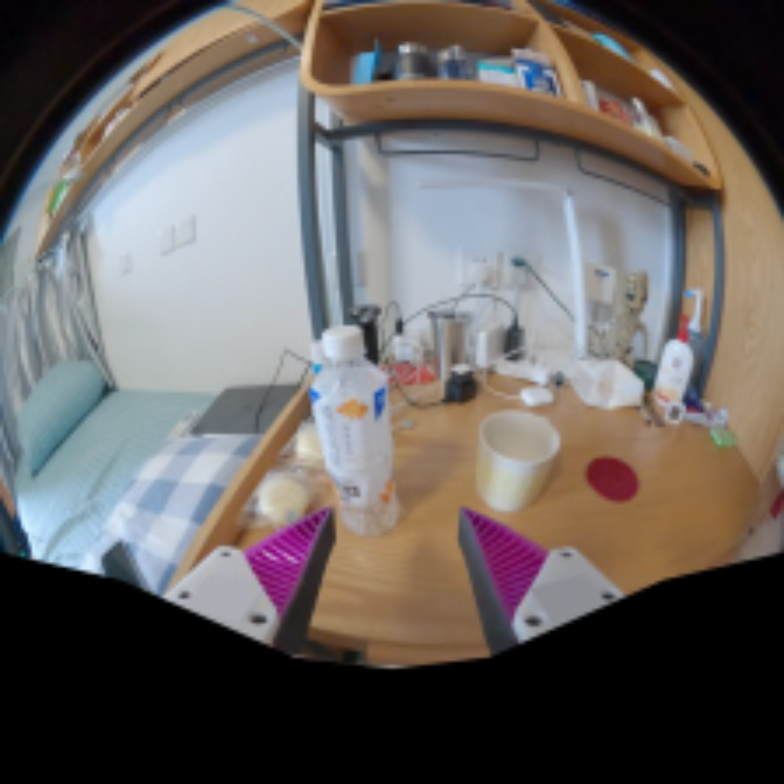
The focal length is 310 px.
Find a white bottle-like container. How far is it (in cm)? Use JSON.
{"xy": [348, 397], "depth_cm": 20.1}
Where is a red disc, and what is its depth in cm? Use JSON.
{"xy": [610, 477], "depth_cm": 31.5}
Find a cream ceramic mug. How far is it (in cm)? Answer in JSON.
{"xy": [519, 449], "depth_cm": 34.2}
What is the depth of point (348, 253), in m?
0.585
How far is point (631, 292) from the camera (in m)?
0.418
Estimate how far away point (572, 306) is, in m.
0.589
